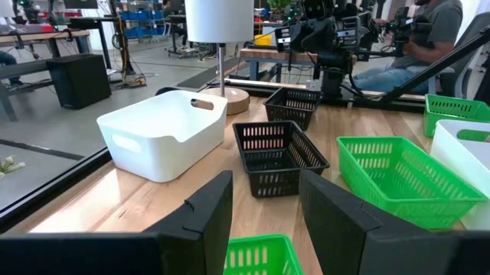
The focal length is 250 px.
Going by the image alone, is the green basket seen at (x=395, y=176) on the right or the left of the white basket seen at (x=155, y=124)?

right

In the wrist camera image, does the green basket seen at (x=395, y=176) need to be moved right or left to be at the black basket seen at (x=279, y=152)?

left

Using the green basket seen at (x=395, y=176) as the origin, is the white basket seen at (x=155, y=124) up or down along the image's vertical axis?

up

